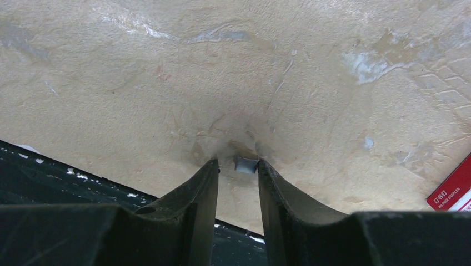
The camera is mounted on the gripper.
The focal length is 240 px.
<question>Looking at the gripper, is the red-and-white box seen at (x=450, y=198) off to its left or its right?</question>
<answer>Right.</answer>
